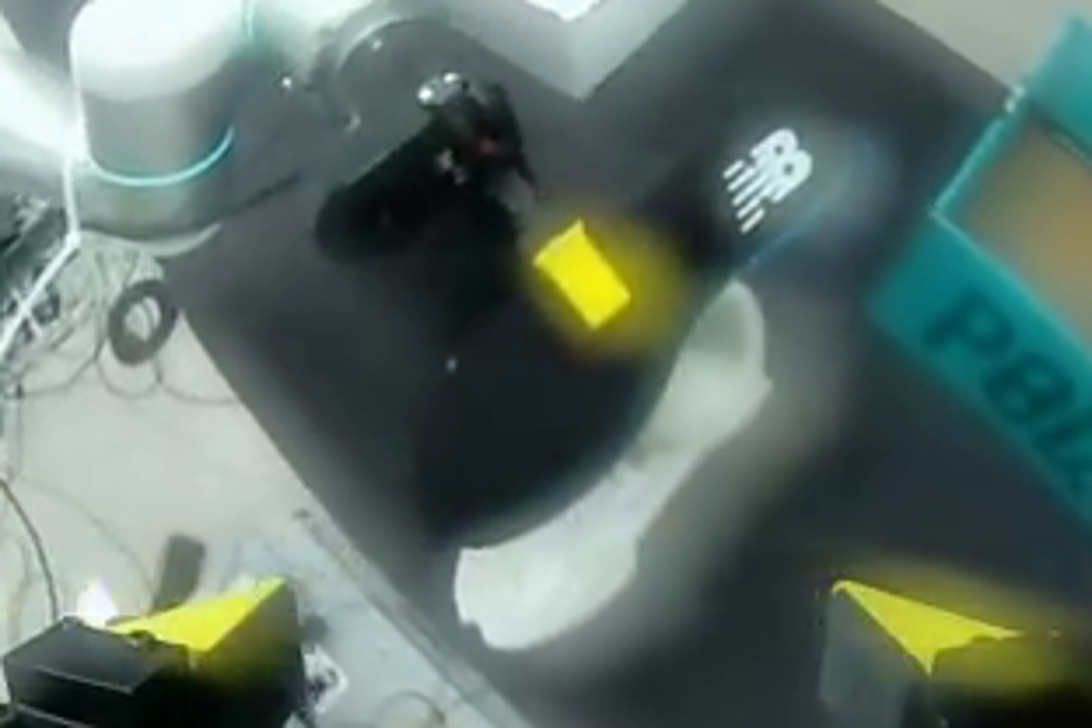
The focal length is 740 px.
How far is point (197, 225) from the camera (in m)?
0.412
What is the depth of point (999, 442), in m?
0.511
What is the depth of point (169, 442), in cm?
138.3
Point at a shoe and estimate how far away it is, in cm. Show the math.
Position in the image: (614, 509)
Opposite edges: (480, 636), (765, 347)
Size in the image = √((765 - 480)² + (636 - 347)²) = 406 px
True size ≈ 27.2 cm
Depth = focal length · true size / size in the image = 740 · 27.2 / 406 = 49.6 cm
